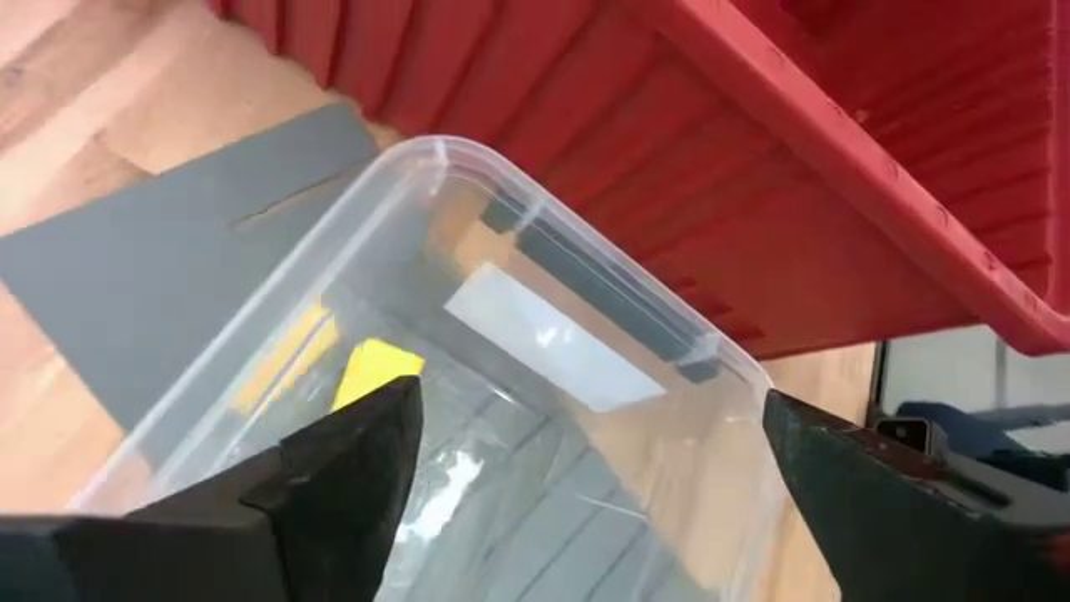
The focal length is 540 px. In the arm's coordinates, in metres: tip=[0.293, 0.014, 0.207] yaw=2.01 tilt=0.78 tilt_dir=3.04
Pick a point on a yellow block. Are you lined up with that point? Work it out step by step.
Yellow block: at (380, 362)
Spot straight below the gripper: (382, 446)
Error right in the image ≈ -0.008 m
Error up in the image ≈ 0.041 m
Image right, in the arm's axes = (cos(yaw), sin(yaw)) = (cos(2.01), sin(2.01)) = (-0.425, 0.905)
Image up, in the arm's axes = (-sin(yaw), cos(yaw)) = (-0.905, -0.425)
Move = error right × image right + error up × image up = -0.008 × (-0.425, 0.905) + 0.041 × (-0.905, -0.425) = (-0.034, -0.025) m
Goal = tip + move = (0.293, 0.014) + (-0.034, -0.025) = (0.259, -0.011) m
Length of the move = √((-0.034)² + (-0.025)²) = 0.042 m
Lined up (within 0.02 m)? 0.042 ≥ 0.02, so no
